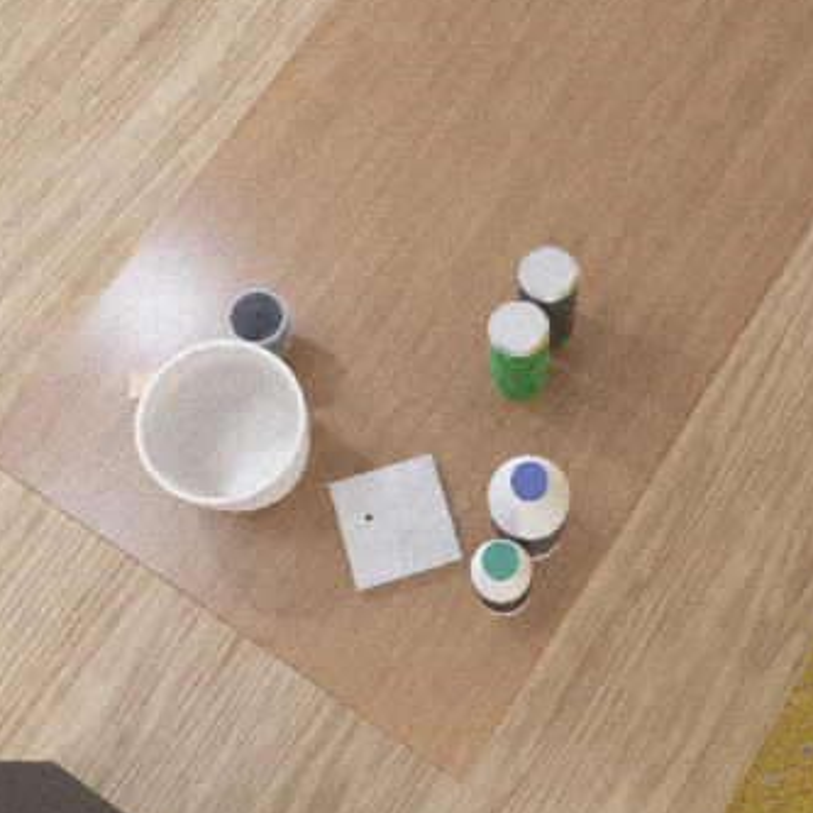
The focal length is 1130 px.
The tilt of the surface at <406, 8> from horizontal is 0 deg.
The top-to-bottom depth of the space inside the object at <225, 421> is 10.0 cm.
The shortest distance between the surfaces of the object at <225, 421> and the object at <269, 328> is 0.9 cm.
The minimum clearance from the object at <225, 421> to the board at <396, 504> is 2.8 cm.
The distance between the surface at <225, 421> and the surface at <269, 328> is 10.2 cm.
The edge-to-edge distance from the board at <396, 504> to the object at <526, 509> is 3.4 cm.
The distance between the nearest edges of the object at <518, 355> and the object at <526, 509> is 8.7 cm.
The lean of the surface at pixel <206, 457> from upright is 90 deg.
